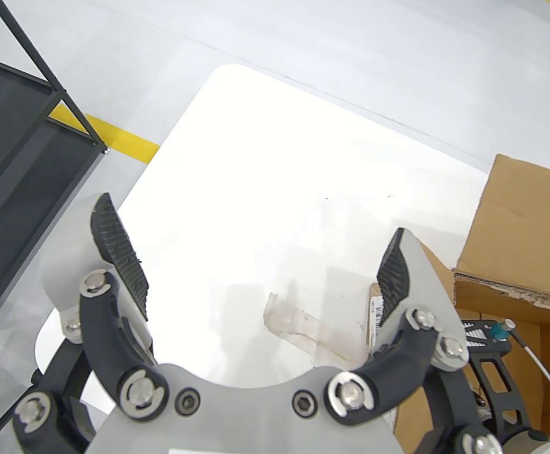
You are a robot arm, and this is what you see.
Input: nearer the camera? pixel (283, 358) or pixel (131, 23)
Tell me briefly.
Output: Pixel (283, 358).
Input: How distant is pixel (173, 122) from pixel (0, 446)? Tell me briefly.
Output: 130.2 centimetres
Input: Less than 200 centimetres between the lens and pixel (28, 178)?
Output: Yep.
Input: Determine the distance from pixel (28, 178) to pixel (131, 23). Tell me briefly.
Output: Just about 94.0 centimetres.
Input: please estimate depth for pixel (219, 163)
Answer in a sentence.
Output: The depth is 45.3 centimetres.
